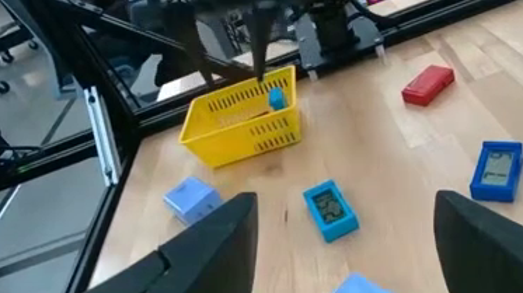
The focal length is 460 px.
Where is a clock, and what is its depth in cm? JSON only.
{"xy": [498, 171], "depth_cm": 39.9}
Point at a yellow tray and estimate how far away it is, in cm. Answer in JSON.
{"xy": [233, 129], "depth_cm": 54.2}
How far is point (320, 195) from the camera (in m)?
0.453
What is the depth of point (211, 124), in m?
0.637
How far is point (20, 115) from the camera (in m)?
3.527
